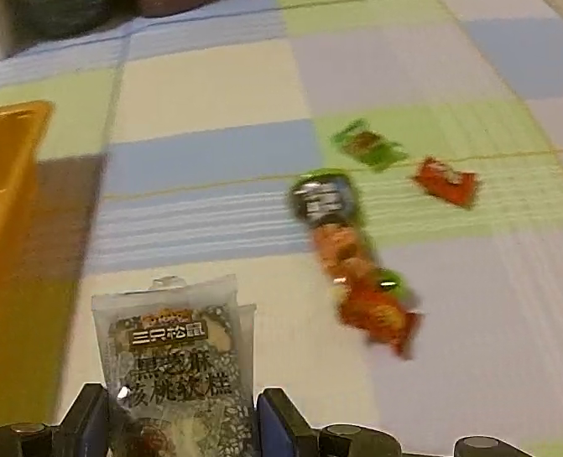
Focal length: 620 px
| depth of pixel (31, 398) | 0.33m |
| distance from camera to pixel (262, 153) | 0.47m |
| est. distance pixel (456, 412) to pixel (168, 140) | 0.31m |
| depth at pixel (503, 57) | 0.54m |
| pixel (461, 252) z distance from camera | 0.38m |
